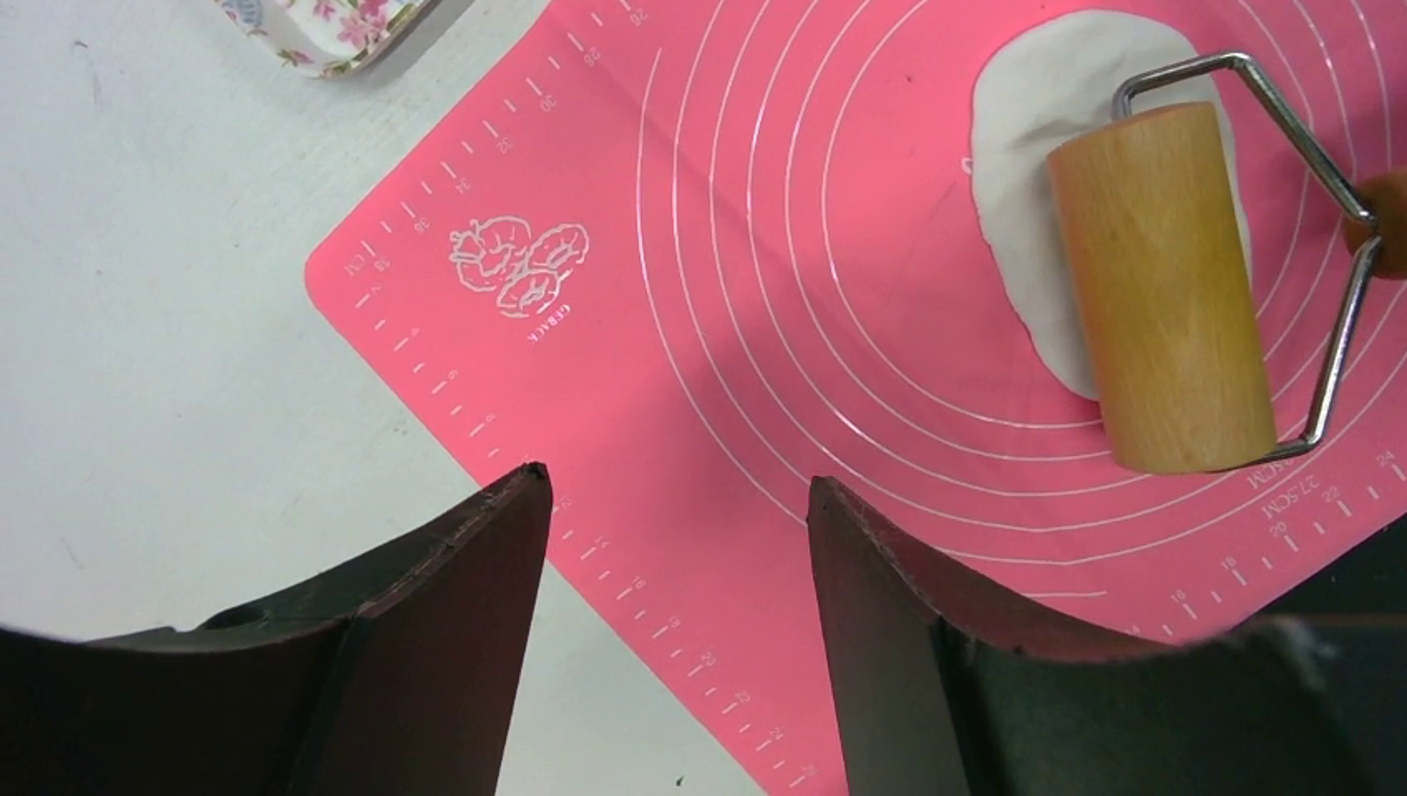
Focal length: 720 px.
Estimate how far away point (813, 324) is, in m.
0.235
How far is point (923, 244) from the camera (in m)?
0.228
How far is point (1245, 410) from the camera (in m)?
0.187
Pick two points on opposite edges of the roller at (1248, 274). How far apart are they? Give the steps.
True size ≈ 12.6 cm
Edges: (1200, 59), (1289, 457)
Size in pixels = √((1289 - 1200)² + (457 - 59)²) = 408 px
